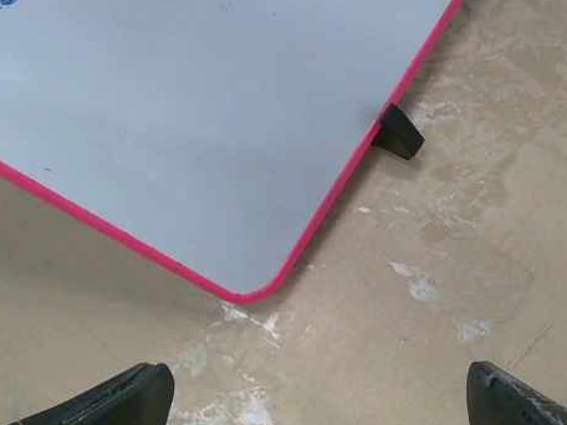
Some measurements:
(1) How much further along its pointing direction must the tool tip go to reach the level of the pink-edged whiteboard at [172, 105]? Tell me briefly.
Solution: 14.5cm.
(2) Tell me which way, left or right, the TCP should go for the pink-edged whiteboard. Tell me briefly.
Solution: My answer: left.
